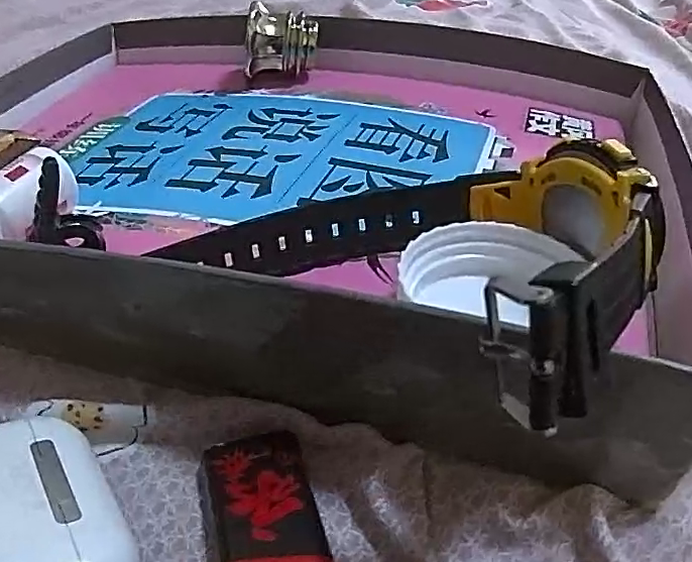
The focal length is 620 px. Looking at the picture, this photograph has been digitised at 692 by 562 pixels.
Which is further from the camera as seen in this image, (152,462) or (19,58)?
(19,58)

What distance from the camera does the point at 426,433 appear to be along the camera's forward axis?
0.423 ft

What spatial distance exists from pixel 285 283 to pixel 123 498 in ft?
0.201

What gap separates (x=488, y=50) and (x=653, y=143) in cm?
10.1

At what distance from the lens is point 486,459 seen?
5.05 inches

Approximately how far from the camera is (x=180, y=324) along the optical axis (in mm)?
133

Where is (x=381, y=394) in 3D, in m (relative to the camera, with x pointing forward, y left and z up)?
(0.127, -0.007, -0.023)

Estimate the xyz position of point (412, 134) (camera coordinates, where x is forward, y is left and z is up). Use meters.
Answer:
(0.249, -0.027, 0.061)

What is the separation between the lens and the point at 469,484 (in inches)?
4.96

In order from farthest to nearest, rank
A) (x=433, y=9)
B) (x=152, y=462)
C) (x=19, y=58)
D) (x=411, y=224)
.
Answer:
(x=433, y=9)
(x=19, y=58)
(x=411, y=224)
(x=152, y=462)

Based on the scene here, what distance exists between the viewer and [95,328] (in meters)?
0.144

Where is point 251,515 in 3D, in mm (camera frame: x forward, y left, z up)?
(116, 19, -46)

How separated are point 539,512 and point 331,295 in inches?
2.47

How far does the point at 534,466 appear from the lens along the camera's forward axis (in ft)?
0.408

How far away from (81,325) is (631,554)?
0.451 feet

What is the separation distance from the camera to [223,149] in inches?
9.35

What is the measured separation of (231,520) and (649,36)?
0.523 metres

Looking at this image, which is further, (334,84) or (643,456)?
(334,84)

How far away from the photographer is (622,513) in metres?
0.116

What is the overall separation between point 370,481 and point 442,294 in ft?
0.151

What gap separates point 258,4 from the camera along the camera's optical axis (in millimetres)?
290

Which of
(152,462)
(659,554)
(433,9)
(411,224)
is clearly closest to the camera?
(659,554)

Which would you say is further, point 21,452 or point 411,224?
point 411,224
